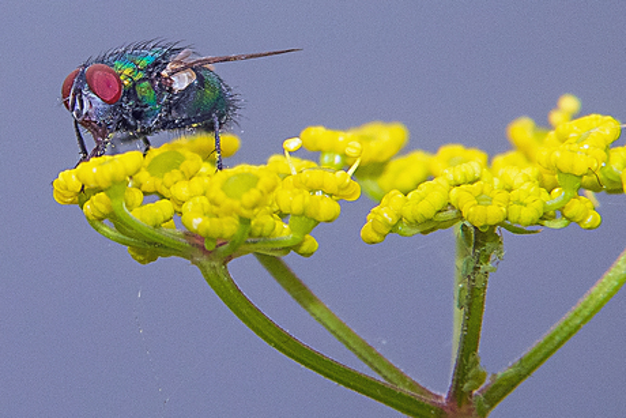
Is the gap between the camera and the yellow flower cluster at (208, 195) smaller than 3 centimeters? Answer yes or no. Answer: No
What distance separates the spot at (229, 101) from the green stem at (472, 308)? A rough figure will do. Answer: ~2 centimeters
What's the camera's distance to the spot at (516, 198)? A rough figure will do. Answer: ~6 centimeters
